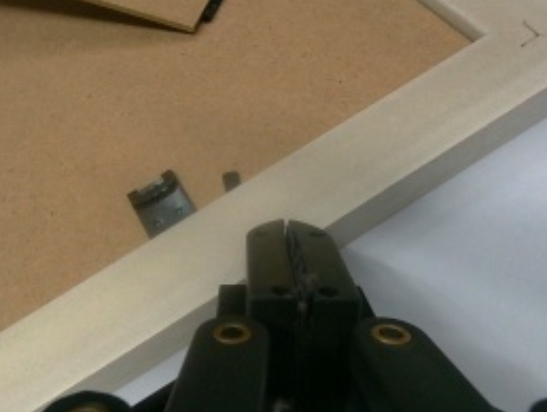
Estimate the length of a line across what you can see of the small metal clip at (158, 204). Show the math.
Actual size: about 1.5 cm
Opposite edges: (139, 216), (183, 190)
Size in pixels = sqrt((183 - 139)^2 + (216 - 190)^2) = 51 px
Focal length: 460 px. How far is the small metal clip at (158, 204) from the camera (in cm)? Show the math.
Distance from the camera = focal length * actual size / size in pixels = 460 * 1.5 / 51 = 13.5 cm
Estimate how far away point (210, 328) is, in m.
0.07
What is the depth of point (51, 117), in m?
0.17
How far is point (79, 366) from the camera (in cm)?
9.5
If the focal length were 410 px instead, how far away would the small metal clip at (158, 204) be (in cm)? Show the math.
Distance from the camera = focal length * actual size / size in pixels = 410 * 1.5 / 51 = 12.1 cm
